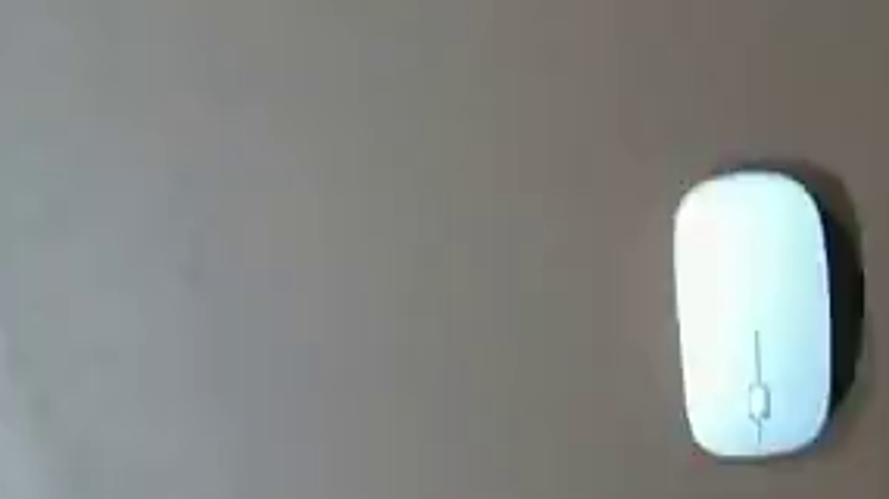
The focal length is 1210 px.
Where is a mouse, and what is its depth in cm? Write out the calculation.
Pixel: (750, 260)
Edge pixels: (747, 169), (763, 456)
Size in the image = sqrt((763 - 747)^2 + (456 - 169)^2) = 287 px
True size ≈ 11.3 cm
Distance = focal length * true size / size in the image = 1210 * 11.3 / 287 = 47.6 cm
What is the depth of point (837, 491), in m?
0.509
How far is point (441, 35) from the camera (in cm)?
46.0
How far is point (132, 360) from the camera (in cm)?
49.5
